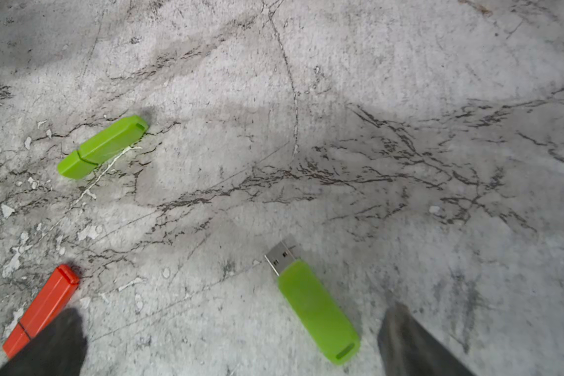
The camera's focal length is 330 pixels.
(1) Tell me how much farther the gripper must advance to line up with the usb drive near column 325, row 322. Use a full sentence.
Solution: Along where the gripper points, the separation between its tips and the usb drive near column 325, row 322 is 4.4 cm.
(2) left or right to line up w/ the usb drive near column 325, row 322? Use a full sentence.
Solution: The side of the gripper that the usb drive near column 325, row 322 is on is the right.
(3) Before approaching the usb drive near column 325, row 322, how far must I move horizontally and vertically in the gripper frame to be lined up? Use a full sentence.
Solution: The sideways and vertical offset from the gripper's axis to the usb drive near column 325, row 322 is 4.3 cm to the right and 5.6 cm down.
